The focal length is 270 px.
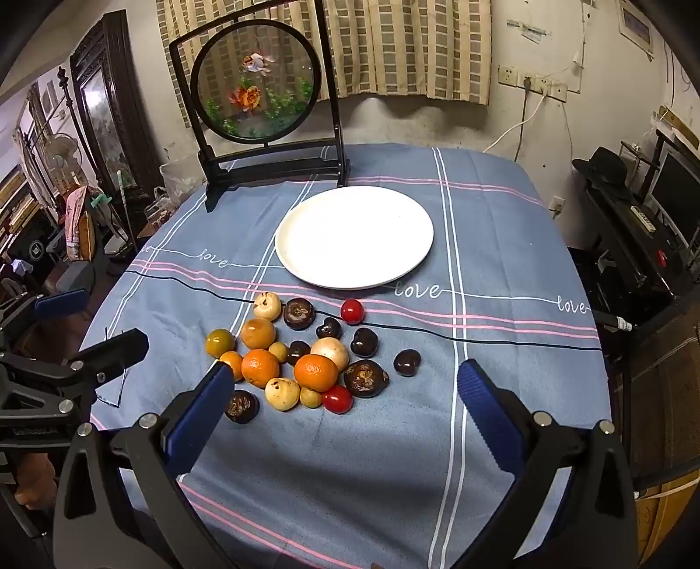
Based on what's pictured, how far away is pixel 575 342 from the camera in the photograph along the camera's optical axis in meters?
0.263

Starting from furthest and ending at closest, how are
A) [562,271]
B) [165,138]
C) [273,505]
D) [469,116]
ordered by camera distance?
1. [165,138]
2. [469,116]
3. [562,271]
4. [273,505]

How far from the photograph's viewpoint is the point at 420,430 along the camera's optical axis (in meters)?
0.248

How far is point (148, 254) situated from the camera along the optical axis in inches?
19.47

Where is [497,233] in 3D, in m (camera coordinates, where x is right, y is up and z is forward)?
(0.260, 0.090, 0.406)

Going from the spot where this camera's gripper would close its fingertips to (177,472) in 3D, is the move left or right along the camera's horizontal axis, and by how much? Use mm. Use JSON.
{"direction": "left", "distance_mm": 53}

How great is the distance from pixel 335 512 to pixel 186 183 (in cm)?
140.8

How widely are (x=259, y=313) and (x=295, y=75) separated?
1.516 feet

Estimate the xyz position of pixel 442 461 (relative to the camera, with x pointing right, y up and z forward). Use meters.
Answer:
(0.097, -0.178, 0.219)

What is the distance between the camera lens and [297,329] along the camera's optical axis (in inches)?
13.82

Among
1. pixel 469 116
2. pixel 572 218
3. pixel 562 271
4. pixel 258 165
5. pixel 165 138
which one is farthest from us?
pixel 165 138

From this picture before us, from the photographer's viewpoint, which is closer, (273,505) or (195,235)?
(273,505)

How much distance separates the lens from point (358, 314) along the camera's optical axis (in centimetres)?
33.8

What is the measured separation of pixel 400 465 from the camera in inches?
8.89

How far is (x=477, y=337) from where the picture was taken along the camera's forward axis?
0.304m

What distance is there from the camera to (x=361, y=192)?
502mm

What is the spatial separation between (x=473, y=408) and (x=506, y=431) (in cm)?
2.6

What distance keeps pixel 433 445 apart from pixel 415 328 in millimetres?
143

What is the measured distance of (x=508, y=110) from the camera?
0.802 m

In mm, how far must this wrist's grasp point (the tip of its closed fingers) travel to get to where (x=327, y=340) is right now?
179

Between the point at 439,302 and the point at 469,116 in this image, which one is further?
the point at 469,116

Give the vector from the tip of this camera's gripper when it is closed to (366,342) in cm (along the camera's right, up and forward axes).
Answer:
(2.1, -2.8, 17.8)

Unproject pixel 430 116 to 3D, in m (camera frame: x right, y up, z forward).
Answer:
(0.361, 0.731, 0.950)

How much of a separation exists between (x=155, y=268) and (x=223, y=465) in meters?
0.431

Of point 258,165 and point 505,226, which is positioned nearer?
point 505,226

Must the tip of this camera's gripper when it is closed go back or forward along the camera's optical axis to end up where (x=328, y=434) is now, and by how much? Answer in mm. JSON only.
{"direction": "forward", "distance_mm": 129}

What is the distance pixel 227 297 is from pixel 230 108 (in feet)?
1.392
